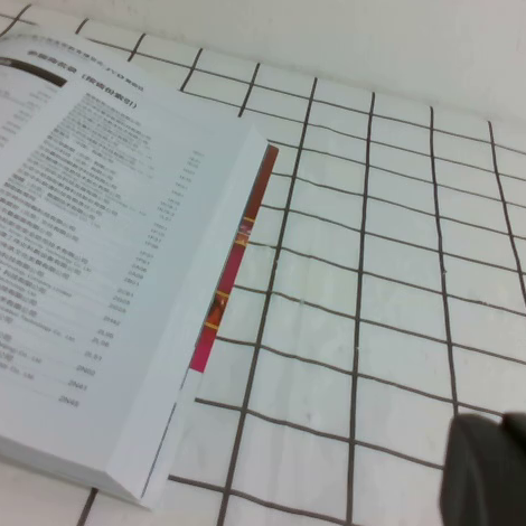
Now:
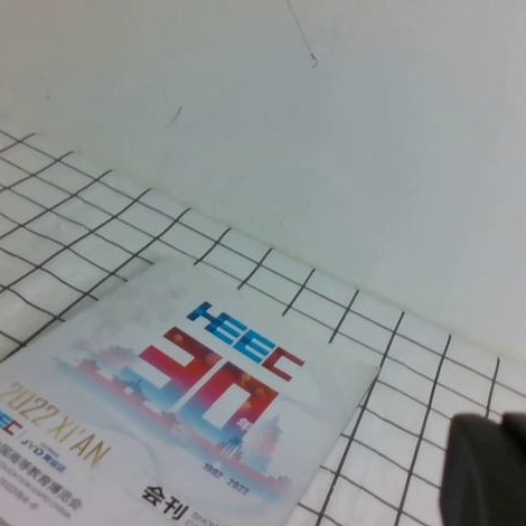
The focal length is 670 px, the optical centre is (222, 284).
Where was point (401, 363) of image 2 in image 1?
[325, 127]
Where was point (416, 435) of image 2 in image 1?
[360, 195]
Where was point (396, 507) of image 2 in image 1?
[355, 269]
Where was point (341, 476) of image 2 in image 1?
[284, 249]
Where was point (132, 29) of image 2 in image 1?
out of view
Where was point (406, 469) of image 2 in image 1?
[357, 229]
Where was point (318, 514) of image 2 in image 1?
[265, 293]
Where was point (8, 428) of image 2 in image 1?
out of view
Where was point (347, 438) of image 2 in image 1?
[281, 210]
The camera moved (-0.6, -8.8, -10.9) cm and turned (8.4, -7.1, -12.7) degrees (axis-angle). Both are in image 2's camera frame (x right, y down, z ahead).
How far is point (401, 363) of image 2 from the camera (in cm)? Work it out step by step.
Same point in image 1: (325, 127)
Lens distortion: small
Without the rotation = (325, 127) rotated by (-8.4, 7.1, 12.7) degrees = (430, 260)
Parallax in y = 260 - 363 = -103 px
Pixels from centre = 260 - 284 = -24 px
Depth = (focal length * move down - pixels from centre * move ahead) / parallax = (670 * (-8.8) - (-24) * (-10.9)) / (-103) = (-5896 - 261.6) / (-103) = -6157.6 / (-103) = 59.8 cm
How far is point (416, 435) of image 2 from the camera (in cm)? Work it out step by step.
Same point in image 1: (360, 195)
Lens distortion: small
Without the rotation = (360, 195) rotated by (-8.4, 7.1, 12.7) degrees = (454, 334)
Parallax in y = 334 - 435 = -101 px
Pixels from centre = 334 - 284 = 50 px
Depth = (focal length * move down - pixels from centre * move ahead) / parallax = (670 * (-8.8) - 50 * (-10.9)) / (-101) = (-5896 - (-545)) / (-101) = -5351 / (-101) = 53.0 cm
